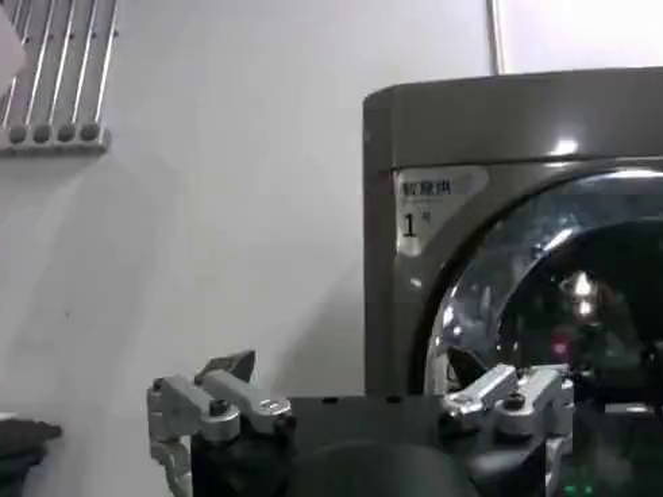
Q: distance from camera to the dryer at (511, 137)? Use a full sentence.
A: By my estimate, the dryer at (511, 137) is 0.61m from the camera.
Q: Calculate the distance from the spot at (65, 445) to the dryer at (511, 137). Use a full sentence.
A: Measured point to point, the spot at (65, 445) and the dryer at (511, 137) are 1.60m apart.
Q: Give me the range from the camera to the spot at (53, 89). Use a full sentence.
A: In camera coordinates, the spot at (53, 89) has a depth of 1.85m.
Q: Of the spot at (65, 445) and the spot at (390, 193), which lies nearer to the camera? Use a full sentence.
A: In this photo, of the spot at (65, 445) and the spot at (390, 193), the one closer to the camera is the spot at (390, 193).
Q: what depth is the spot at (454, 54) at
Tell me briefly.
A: The spot at (454, 54) lies at roughly 1.62m from the camera.
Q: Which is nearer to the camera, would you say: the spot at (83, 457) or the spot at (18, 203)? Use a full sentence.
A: Of the spot at (83, 457) and the spot at (18, 203), the one in front from the camera's view is the spot at (83, 457).
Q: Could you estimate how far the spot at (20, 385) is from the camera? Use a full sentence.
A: Looking through the camera, the spot at (20, 385) is about 1.52m away.
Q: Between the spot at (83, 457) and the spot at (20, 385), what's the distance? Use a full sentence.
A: As the crow flies, the spot at (83, 457) to the spot at (20, 385) is 0.35m.
